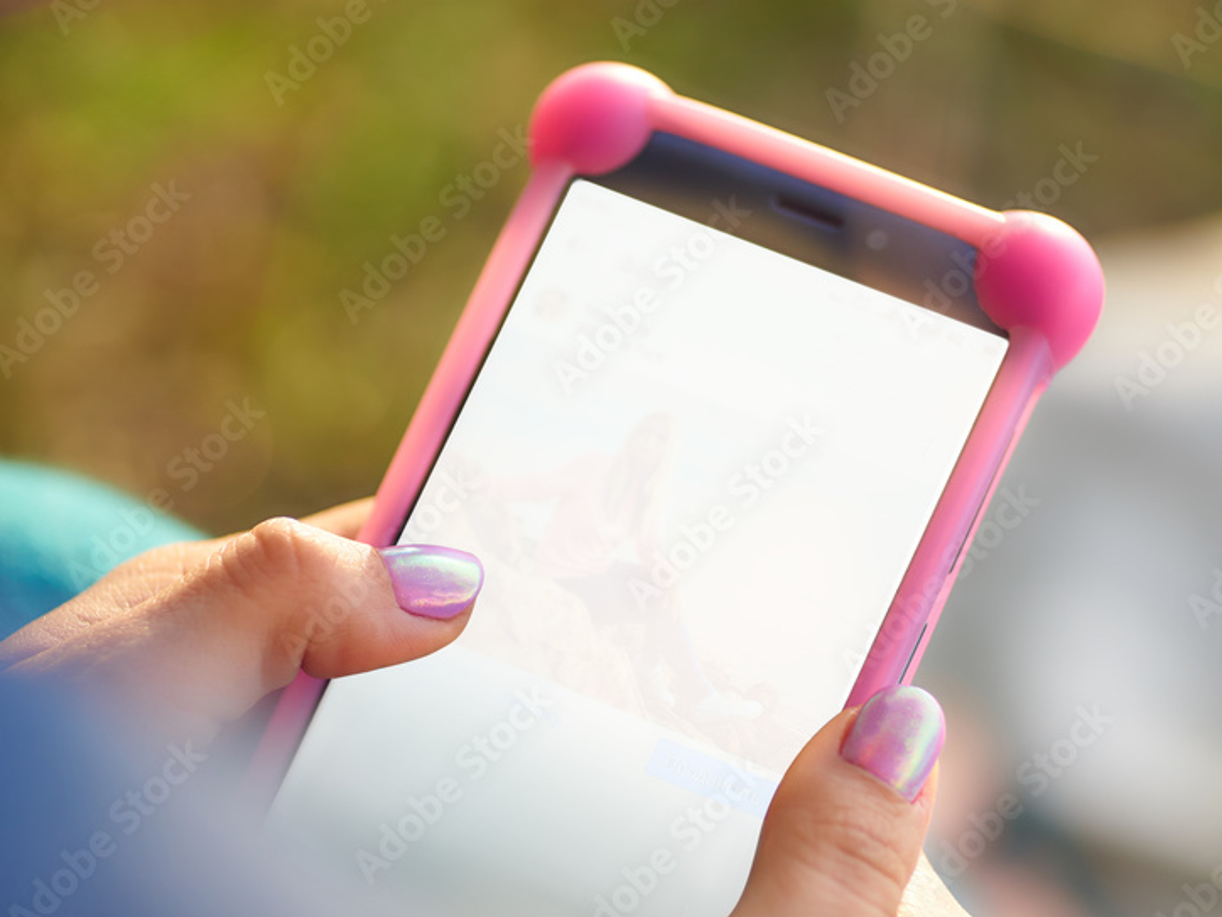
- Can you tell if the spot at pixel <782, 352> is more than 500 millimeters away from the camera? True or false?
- False.
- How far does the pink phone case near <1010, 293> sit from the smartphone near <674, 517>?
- 54 millimeters.
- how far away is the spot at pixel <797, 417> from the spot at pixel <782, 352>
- 9 millimeters.
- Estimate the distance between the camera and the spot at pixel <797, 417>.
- 228 millimeters.
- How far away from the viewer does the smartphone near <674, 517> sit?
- 227 millimeters.
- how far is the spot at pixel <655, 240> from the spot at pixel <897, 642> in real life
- 65 millimeters.
